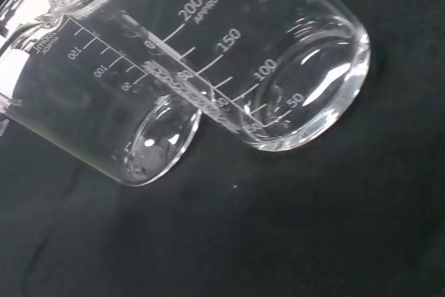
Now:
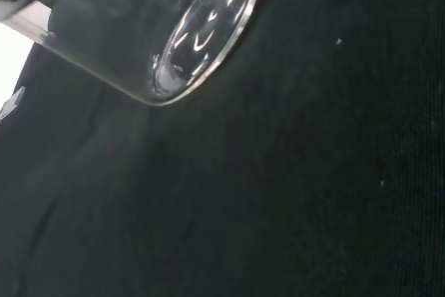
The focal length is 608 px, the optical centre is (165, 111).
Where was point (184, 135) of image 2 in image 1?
[145, 213]
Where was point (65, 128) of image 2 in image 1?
[52, 176]
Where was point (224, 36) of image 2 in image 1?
[174, 150]
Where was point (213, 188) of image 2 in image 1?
[161, 255]
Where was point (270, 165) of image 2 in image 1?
[193, 249]
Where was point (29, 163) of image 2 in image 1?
[20, 197]
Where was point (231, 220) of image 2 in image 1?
[170, 278]
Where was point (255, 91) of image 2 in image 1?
[189, 198]
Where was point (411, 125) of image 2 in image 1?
[258, 246]
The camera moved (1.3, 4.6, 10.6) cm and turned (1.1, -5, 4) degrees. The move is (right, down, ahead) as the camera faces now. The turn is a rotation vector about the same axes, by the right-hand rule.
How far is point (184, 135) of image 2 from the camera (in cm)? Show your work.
Same point in image 1: (145, 213)
Lens distortion: small
With the camera's turn undone = (145, 213) rotated by (-1.1, 5, -4) degrees = (206, 224)
Parallax in y = 224 - 135 = 89 px
Pixels from centre = 224 - 111 = 113 px
Depth = (focal length × move down - pixels from centre × move ahead) / parallax = (608 × 4.6 - 113 × 10.6) / 89 = (2796.8 - 1197.8) / 89 = 1599 / 89 = 18.0 cm
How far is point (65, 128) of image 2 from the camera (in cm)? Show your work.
Same point in image 1: (52, 176)
Lens distortion: small
With the camera's turn undone = (52, 176) rotated by (-1.1, 5, -4) degrees = (111, 193)
Parallax in y = 193 - 128 = 65 px
Pixels from centre = 193 - 111 = 82 px
Depth = (focal length × move down - pixels from centre × move ahead) / parallax = (608 × 4.6 - 82 × 10.6) / 65 = (2796.8 - 869.2) / 65 = 1927.6 / 65 = 29.7 cm
